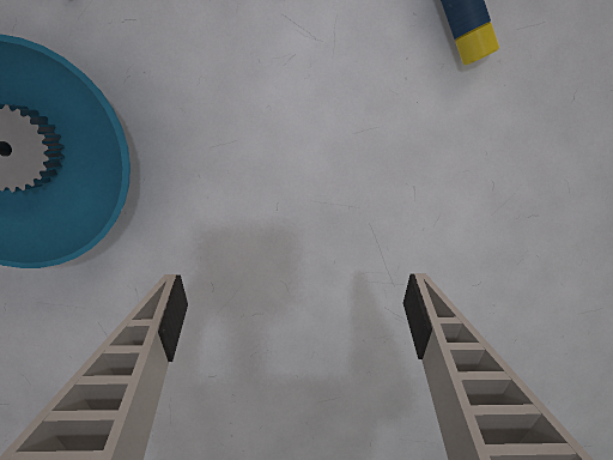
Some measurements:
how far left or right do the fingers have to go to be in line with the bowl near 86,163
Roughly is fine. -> left 5 inches
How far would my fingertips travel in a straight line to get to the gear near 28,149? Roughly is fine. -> 6 inches
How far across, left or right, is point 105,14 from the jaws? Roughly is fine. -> left 4 inches
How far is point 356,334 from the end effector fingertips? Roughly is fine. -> 5 inches
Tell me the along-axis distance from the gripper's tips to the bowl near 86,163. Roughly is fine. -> 4 inches
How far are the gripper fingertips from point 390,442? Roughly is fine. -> 8 inches
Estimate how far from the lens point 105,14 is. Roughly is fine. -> 8 inches
